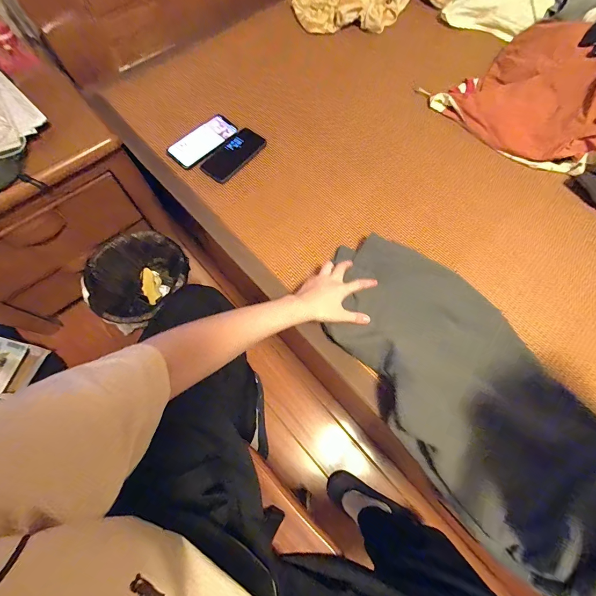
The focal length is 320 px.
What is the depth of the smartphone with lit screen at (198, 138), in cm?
72.9
